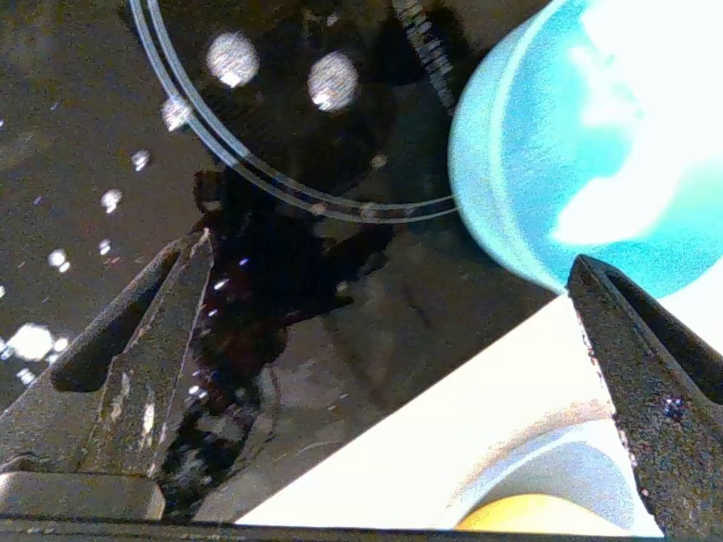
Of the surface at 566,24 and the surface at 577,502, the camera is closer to the surface at 566,24.
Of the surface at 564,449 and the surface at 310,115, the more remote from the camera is the surface at 564,449.
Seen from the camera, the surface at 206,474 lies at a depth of 19.5 cm.
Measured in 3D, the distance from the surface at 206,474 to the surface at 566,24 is 22.1 cm.
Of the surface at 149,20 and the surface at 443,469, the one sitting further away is the surface at 443,469.
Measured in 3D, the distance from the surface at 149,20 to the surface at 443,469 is 20.4 cm.
